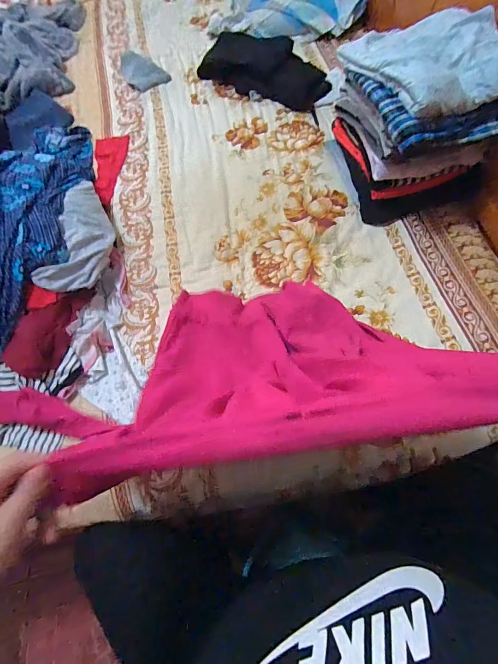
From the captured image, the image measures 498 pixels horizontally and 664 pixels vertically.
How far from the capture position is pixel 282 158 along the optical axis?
858 millimetres

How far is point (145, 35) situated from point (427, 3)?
84.7cm

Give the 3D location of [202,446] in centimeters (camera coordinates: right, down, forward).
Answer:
(-5.3, 12.9, 40.1)

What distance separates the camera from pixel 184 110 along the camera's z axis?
3.116ft

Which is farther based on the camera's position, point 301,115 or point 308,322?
point 301,115

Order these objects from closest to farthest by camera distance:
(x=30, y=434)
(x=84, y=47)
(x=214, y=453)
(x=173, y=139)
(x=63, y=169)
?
(x=214, y=453) < (x=30, y=434) < (x=63, y=169) < (x=173, y=139) < (x=84, y=47)

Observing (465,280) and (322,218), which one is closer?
(465,280)

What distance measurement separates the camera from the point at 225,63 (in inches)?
39.76

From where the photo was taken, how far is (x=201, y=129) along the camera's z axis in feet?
3.006

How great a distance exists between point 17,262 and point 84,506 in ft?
1.440

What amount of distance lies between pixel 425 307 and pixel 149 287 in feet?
1.801

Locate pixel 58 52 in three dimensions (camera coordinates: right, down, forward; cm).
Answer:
(-57.1, -83.9, 106.7)

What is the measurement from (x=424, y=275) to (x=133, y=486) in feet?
2.144

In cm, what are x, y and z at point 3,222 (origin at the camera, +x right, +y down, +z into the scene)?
(-45.4, -20.3, 65.7)

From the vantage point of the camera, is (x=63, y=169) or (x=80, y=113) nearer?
(x=63, y=169)

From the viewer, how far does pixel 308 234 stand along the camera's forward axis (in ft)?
2.541

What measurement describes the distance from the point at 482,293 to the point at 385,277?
17.2 centimetres

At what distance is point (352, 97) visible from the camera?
715 mm

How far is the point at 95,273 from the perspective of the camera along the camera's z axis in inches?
27.59

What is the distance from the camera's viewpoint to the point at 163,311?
28.48 inches

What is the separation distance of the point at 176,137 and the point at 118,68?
369mm

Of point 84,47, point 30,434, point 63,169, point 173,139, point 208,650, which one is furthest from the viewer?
point 84,47

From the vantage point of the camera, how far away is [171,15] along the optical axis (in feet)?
3.873
